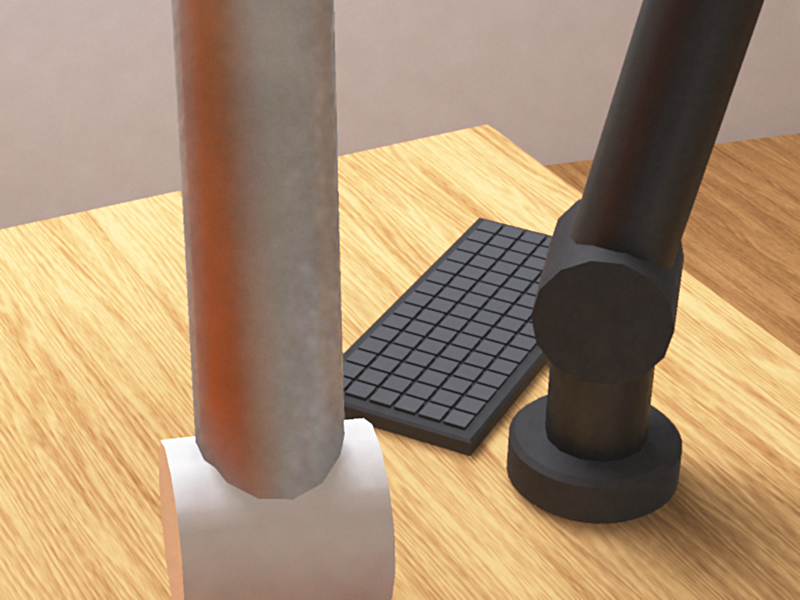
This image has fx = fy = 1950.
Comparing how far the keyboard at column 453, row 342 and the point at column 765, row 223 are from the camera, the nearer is the keyboard at column 453, row 342.
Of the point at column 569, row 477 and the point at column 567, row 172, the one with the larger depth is the point at column 567, row 172.
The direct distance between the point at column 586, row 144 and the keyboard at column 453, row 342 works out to 2.12 metres.
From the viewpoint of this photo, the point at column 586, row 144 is 3.50 metres away.
